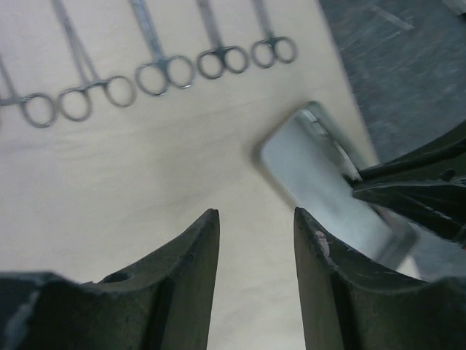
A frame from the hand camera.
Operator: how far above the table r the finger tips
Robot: 15.8 cm
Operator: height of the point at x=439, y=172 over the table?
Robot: 15.3 cm
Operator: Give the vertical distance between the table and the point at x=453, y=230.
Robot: 13.9 cm
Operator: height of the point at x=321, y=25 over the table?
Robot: 0.0 cm
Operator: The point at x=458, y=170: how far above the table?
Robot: 16.6 cm
